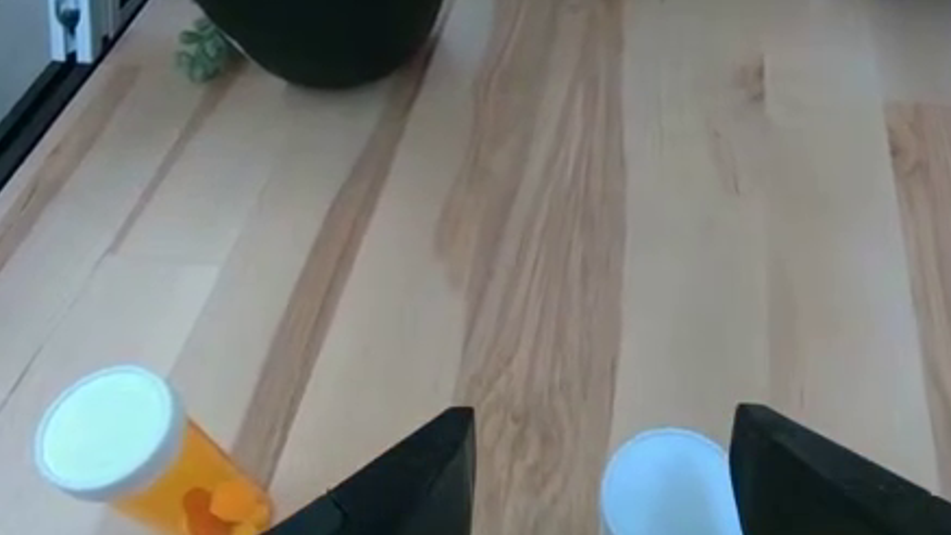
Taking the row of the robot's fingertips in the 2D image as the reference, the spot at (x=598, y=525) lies below it.
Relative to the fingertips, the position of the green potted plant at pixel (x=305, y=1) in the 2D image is higher.
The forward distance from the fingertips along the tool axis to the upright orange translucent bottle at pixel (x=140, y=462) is 1.7 centimeters.
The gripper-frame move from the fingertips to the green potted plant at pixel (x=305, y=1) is 8.9 centimeters to the left, 7.2 centimeters up and 15.7 centimeters forward.
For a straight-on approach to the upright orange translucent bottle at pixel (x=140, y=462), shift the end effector 8.6 centimeters to the left and 1.6 centimeters down.
